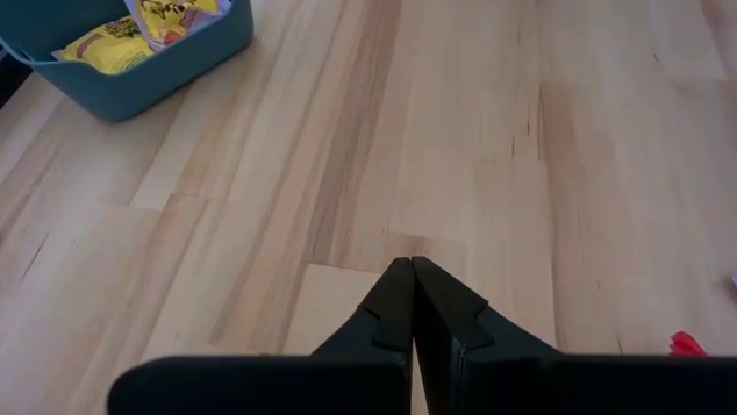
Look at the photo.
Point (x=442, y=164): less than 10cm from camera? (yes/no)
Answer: no
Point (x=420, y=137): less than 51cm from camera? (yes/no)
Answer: yes
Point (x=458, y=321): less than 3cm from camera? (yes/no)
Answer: no
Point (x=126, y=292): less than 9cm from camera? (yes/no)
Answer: no
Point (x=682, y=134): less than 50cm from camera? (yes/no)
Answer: yes
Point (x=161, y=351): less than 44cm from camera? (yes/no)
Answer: yes
